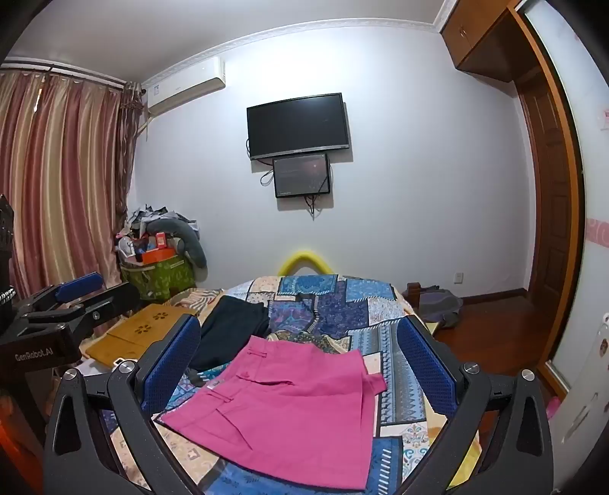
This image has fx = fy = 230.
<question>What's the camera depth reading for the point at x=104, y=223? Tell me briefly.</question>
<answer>Roughly 1.54 meters from the viewpoint.</answer>
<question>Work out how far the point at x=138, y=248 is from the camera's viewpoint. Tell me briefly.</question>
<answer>Estimated at 1.70 meters.</answer>
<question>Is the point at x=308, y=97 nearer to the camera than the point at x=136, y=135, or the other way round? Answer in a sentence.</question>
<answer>The point at x=308, y=97 is closer to the camera.</answer>
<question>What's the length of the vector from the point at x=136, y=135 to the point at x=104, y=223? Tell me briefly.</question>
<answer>~1.03 meters</answer>
